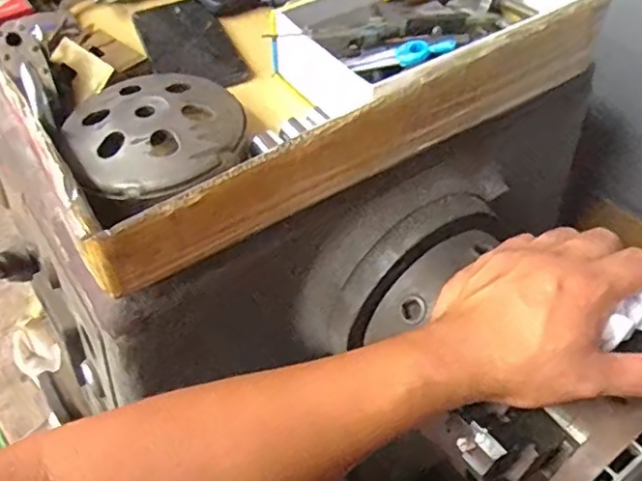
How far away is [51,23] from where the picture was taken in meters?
0.512

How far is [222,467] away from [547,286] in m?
0.214

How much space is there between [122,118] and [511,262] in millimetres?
274

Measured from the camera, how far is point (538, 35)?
436mm

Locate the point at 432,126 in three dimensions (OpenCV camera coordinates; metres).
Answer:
(0.079, -0.082, 0.433)

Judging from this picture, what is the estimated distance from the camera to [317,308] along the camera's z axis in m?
0.471

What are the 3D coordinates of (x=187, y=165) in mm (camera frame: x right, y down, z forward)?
(-86, -48, 381)

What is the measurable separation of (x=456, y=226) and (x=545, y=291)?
11.1 centimetres

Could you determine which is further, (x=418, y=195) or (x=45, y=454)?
(x=418, y=195)

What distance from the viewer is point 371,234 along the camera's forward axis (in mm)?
455

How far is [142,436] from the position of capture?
0.969ft

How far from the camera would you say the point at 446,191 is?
0.482m

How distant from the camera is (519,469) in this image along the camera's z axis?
0.378 meters

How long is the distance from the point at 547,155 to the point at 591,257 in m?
0.246

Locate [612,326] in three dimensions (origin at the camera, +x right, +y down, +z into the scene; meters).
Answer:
(0.172, 0.051, 0.373)

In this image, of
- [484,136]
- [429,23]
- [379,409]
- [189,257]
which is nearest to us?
[379,409]

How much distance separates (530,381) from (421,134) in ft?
0.591

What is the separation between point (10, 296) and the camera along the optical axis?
69.00 inches

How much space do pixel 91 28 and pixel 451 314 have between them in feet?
1.358

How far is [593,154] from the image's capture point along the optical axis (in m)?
0.857

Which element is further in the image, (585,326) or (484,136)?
(484,136)

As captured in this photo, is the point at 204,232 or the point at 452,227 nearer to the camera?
the point at 204,232

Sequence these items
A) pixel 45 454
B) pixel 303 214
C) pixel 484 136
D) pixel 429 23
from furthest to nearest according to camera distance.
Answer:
pixel 484 136
pixel 429 23
pixel 303 214
pixel 45 454
